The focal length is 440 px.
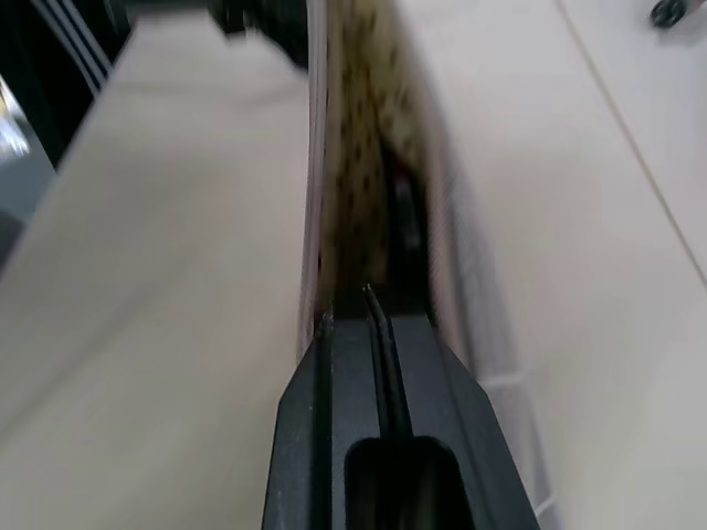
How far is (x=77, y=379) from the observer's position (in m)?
0.193

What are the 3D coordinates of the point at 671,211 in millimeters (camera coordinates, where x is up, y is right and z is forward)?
(39, 232, 309)

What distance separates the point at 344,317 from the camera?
0.074 metres

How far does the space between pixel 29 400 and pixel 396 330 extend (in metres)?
0.191

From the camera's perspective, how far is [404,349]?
0.223 feet

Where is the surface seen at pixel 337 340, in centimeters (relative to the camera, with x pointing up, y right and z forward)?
(-1.2, -0.2, 6.9)

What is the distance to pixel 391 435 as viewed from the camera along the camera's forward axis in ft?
0.199

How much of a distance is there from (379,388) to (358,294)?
0.022 m

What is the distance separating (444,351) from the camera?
70 millimetres

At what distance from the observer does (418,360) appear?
0.066 metres

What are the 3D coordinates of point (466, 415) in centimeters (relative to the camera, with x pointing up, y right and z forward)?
(-2.1, 1.7, 6.2)

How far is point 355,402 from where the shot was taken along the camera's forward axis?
6.1 centimetres

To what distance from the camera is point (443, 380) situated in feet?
0.212

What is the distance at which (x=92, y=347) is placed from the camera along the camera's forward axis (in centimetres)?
20.2
